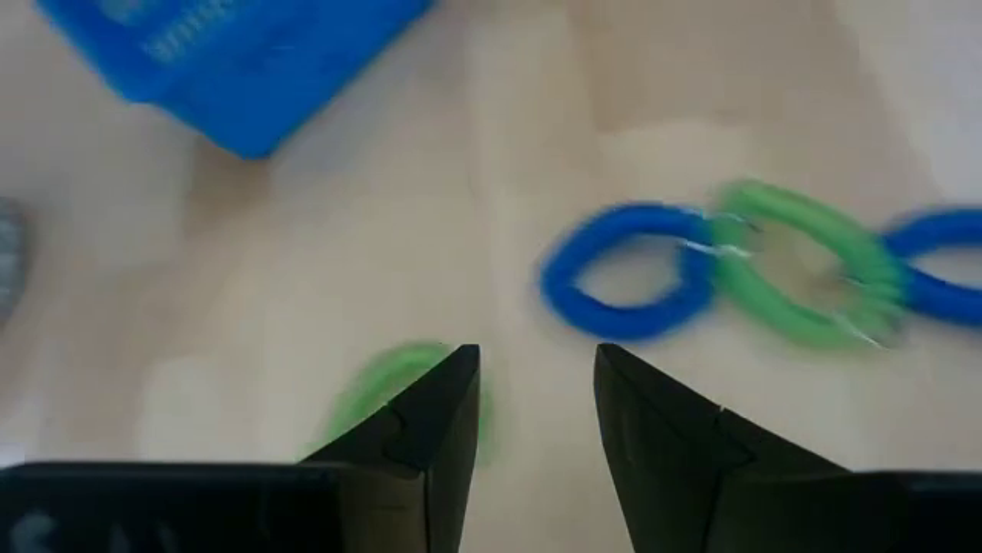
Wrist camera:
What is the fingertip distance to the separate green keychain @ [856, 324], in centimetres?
Around 9.3 centimetres to the separate green keychain @ [856, 324].
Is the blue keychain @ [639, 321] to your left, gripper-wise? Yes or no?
No.
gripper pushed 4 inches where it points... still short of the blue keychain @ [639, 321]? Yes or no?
No.
